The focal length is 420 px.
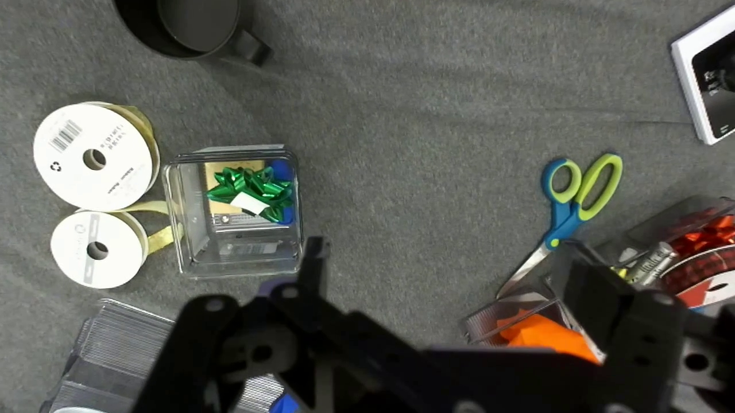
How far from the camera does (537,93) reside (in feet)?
1.425

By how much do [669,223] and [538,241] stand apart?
153 mm

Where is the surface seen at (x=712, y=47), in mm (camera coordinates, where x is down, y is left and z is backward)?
(-162, -347, -426)

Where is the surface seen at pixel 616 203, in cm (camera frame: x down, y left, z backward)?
(-0.6, -29.0, -49.3)

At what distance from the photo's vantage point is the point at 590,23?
417 mm

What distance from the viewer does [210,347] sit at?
9.2 cm

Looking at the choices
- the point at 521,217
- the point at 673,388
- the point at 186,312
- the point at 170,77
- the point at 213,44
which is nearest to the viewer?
the point at 673,388

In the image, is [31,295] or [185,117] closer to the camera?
[185,117]

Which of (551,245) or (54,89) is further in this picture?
(551,245)

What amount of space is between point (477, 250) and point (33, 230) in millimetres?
465

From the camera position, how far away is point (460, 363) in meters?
0.089

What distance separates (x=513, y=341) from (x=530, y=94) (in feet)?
0.859

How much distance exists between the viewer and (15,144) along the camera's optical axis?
39.1 centimetres

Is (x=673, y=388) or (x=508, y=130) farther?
(x=508, y=130)

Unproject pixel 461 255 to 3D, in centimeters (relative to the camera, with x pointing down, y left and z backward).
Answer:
(5.5, -10.8, -48.9)

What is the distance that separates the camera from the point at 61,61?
14.65 inches

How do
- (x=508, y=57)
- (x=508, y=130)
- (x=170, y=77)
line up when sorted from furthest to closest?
(x=508, y=130) > (x=508, y=57) > (x=170, y=77)

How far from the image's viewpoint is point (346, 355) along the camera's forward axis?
3.38 inches

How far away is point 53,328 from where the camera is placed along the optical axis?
45.3 centimetres

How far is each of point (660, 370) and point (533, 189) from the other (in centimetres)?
41.6

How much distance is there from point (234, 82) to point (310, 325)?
34.8 centimetres

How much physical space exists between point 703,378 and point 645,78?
1.404 ft

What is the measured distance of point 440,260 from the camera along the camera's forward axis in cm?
48.8
